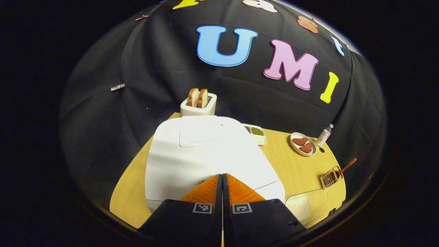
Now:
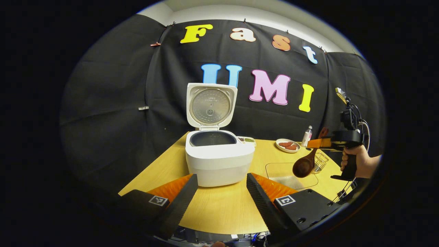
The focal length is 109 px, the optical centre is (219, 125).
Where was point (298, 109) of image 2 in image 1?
[319, 98]
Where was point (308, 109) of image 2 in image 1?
[328, 101]
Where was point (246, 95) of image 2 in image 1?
[260, 68]
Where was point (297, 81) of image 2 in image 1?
[325, 67]
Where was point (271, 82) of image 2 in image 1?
[296, 59]
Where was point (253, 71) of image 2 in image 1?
[273, 41]
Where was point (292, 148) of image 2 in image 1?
[307, 148]
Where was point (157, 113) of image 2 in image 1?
[136, 90]
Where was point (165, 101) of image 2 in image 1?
[145, 74]
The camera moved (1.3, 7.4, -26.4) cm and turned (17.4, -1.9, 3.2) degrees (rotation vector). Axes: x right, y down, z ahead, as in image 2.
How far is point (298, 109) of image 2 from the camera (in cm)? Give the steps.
Same point in image 1: (319, 98)
Lens distortion: too large to triangulate
Estimated depth ~ 81.7 cm
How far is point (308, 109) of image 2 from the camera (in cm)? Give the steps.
Same point in image 1: (328, 101)
Lens distortion: too large to triangulate
Estimated depth ~ 79.9 cm
